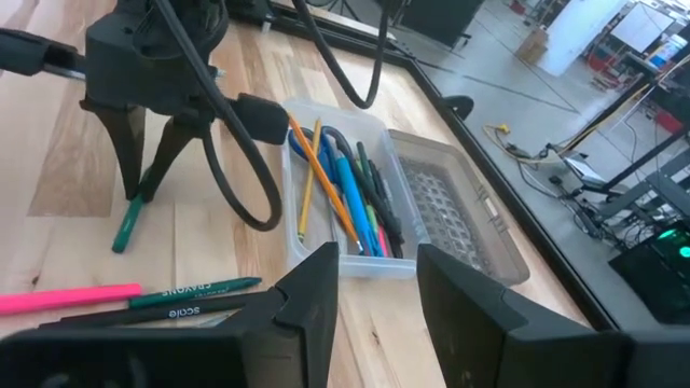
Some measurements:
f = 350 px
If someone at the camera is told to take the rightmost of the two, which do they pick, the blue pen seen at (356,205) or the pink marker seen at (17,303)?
the blue pen
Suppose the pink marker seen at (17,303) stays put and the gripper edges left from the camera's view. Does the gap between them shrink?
yes
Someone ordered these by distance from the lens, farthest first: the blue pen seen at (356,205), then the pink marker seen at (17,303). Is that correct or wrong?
correct
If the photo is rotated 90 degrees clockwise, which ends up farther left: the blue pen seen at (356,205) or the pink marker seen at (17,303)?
the pink marker
